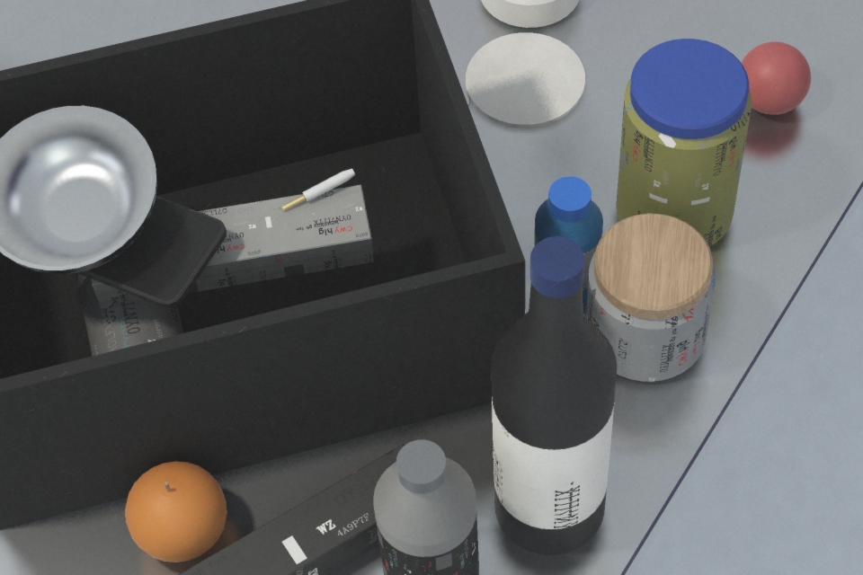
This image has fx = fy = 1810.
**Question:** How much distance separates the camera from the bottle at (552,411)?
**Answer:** The depth is 3.5 ft.

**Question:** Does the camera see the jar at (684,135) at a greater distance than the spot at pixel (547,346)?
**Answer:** yes

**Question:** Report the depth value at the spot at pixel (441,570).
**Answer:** I'd say 3.8 ft.

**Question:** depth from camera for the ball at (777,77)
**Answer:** 4.5 ft from the camera.

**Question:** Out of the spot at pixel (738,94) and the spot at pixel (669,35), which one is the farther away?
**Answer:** The spot at pixel (669,35) sits farther back.

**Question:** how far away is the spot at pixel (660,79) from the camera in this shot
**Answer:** It's 4.1 ft away.

